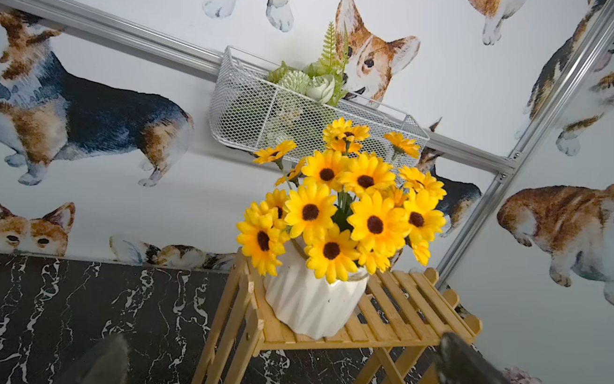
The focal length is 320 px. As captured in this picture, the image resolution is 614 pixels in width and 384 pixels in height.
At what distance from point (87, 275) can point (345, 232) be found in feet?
1.854

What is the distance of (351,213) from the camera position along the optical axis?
8.60 inches

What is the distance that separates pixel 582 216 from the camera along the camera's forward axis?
2.576 ft

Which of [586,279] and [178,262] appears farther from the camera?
[586,279]

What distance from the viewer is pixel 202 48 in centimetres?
49.5

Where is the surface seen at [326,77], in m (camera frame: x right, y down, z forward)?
(0.027, -0.164, 0.475)

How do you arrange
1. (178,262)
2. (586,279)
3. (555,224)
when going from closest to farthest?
(178,262)
(586,279)
(555,224)

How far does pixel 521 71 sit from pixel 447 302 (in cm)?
59.6

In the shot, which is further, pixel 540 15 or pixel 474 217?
pixel 474 217

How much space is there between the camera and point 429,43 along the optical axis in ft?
2.128

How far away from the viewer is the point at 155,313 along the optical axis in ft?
1.850

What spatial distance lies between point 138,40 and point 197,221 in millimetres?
347

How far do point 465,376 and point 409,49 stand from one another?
656mm

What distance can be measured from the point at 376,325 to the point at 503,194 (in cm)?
77.4

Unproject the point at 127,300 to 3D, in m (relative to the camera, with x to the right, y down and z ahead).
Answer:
(-0.327, 0.183, 0.559)

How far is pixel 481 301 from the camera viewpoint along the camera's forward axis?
957 mm

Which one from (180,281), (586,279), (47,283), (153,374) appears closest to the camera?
(153,374)

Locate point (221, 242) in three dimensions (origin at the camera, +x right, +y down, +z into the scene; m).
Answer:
(-0.198, 0.105, 0.709)

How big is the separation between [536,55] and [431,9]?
0.315m

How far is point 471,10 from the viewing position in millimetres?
640

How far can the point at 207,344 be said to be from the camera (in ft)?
1.283

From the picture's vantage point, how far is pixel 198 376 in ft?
1.338

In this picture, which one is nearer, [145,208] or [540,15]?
[145,208]
